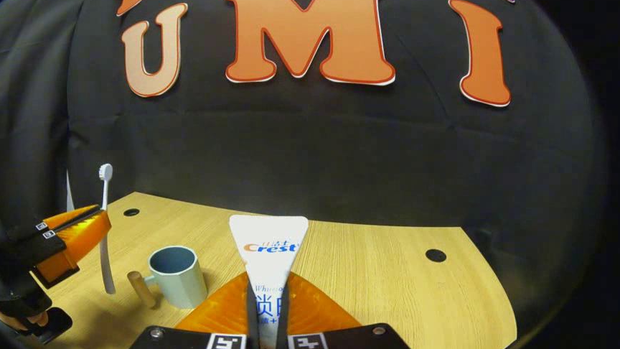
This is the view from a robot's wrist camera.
distance camera to point (403, 73) (centimeters): 36
point (207, 91) z-depth (centimeters): 44
the toothpaste at (268, 245) range from camera (centimeters): 14
the cup at (176, 276) camera distance (centimeters): 23
distance from the toothpaste at (268, 245) to point (194, 238) (centimeters): 41
point (194, 238) depth estimate (centimeters): 45
